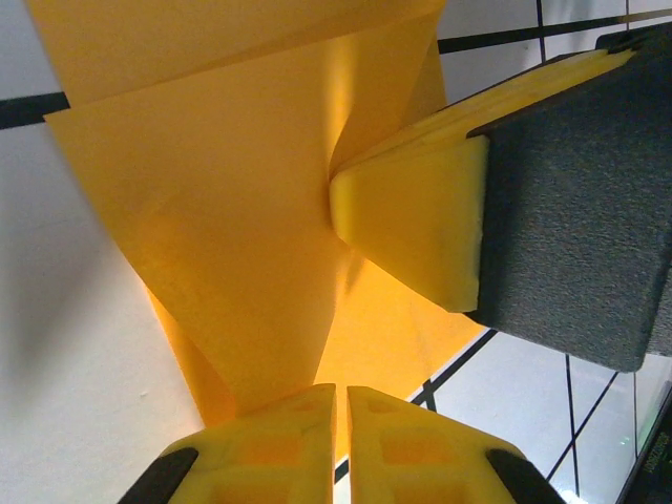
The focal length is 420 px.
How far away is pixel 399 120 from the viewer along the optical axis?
0.11 m

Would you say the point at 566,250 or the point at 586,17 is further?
the point at 586,17

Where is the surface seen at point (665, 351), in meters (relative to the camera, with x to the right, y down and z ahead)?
(0.066, 0.019, 0.082)

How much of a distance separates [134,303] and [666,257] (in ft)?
0.30

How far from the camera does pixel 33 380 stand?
6.6 centimetres

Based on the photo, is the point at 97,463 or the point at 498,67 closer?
the point at 97,463

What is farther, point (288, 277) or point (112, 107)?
point (288, 277)

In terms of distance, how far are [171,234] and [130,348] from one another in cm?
2.2

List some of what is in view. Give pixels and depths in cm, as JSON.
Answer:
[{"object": "yellow-orange sheet", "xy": [231, 210], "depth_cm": 8.4}]

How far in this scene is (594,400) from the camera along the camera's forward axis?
9.33 inches

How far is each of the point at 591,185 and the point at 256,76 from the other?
0.215 feet

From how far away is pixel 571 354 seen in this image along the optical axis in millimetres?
79

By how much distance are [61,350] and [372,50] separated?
0.308 feet

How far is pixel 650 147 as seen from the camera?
2.48 inches

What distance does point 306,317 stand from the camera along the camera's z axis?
0.10m

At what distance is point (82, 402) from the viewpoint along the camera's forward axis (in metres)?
0.07

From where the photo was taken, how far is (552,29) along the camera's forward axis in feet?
0.54

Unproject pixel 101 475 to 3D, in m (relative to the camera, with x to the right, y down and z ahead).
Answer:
(-0.042, 0.039, 0.073)
